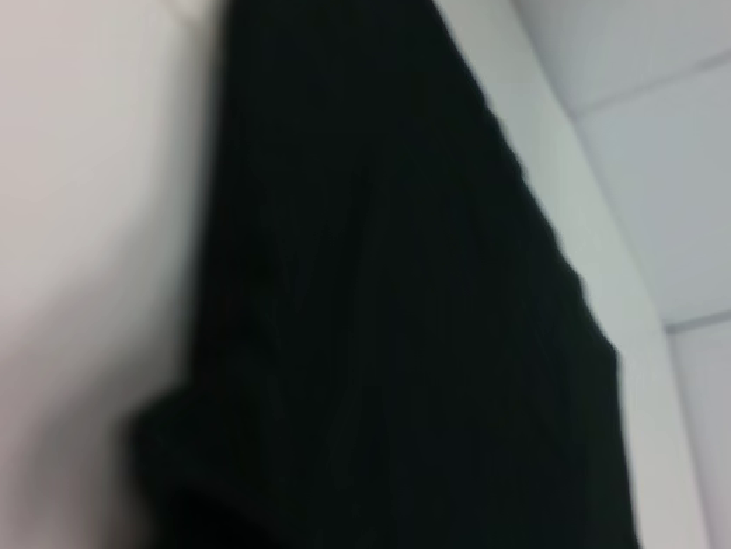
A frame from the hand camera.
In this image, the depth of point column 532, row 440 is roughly 49.2 cm.
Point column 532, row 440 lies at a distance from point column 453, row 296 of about 11.0 cm.
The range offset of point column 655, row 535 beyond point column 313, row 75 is 37.1 cm.
